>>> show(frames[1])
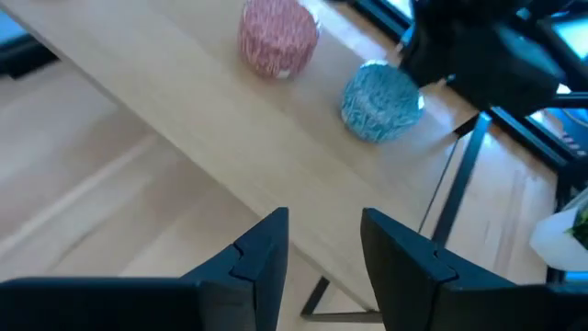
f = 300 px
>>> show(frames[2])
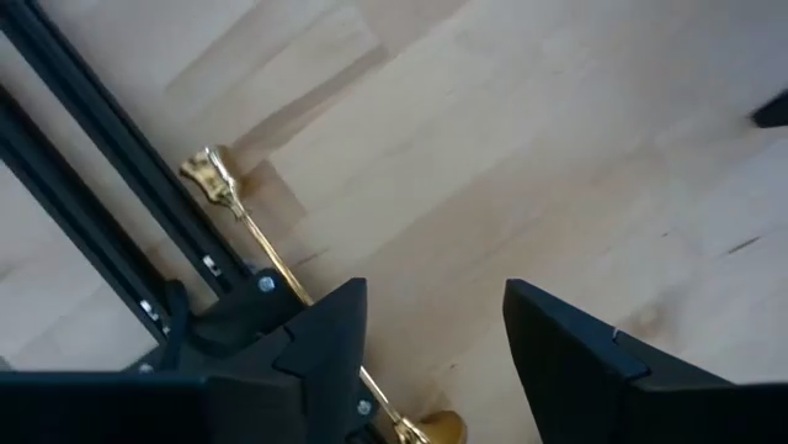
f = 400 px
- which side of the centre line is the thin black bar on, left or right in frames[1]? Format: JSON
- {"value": "right"}
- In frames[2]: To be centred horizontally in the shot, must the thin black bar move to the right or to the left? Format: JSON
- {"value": "right"}
